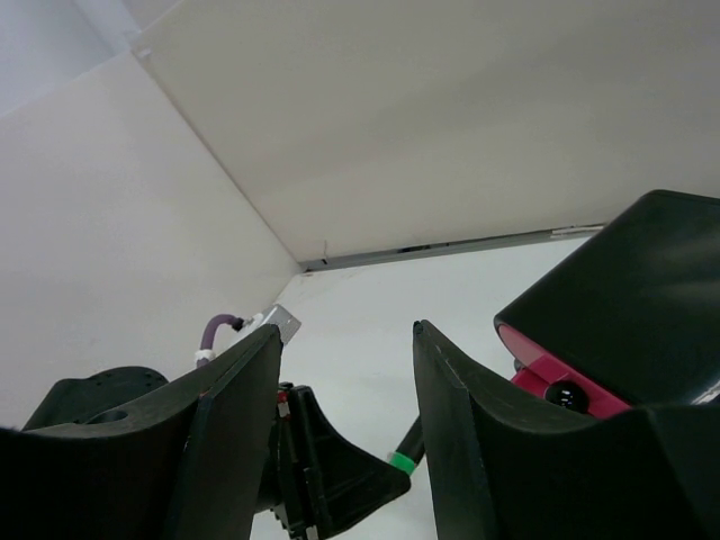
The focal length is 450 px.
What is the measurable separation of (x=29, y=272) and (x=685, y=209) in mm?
849

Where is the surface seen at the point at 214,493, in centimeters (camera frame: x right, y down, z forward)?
(-2.7, 4.0, 8.0)

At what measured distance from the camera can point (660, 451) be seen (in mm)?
32

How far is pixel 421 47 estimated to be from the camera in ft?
2.053

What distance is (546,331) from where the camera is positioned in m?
0.337

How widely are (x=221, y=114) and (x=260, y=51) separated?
7.06 inches

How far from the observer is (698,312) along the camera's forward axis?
0.922 ft

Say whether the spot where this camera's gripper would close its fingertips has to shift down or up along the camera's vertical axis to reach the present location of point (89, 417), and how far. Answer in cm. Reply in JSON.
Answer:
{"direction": "down", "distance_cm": 5.2}

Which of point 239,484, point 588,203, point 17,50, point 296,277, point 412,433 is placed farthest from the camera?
point 296,277

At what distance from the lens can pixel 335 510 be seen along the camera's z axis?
29.5cm

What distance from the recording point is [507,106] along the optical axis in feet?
2.064

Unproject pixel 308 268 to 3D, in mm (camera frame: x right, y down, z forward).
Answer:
(-131, -12, 1097)

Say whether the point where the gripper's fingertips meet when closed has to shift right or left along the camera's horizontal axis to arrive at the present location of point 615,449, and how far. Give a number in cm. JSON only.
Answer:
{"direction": "right", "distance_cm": 2.6}

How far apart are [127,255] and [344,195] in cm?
41.8

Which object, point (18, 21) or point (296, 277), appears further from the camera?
point (296, 277)

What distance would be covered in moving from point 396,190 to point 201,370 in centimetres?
74.8

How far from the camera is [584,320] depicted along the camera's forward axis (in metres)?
0.326

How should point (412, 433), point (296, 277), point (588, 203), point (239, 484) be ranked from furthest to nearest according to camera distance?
point (296, 277), point (588, 203), point (412, 433), point (239, 484)

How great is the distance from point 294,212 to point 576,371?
0.771 meters

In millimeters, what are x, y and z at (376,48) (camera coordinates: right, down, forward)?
(21, -332, 655)

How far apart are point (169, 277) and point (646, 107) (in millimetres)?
821

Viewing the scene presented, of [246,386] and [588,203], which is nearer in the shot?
[246,386]

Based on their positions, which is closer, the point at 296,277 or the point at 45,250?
the point at 45,250

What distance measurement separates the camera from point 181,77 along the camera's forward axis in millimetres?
844

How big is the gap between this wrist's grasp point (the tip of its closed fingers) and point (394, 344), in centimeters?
55.9

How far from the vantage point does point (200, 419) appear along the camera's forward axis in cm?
7.5

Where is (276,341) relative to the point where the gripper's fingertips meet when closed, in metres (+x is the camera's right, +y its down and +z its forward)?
(-0.021, 0.002, -0.013)
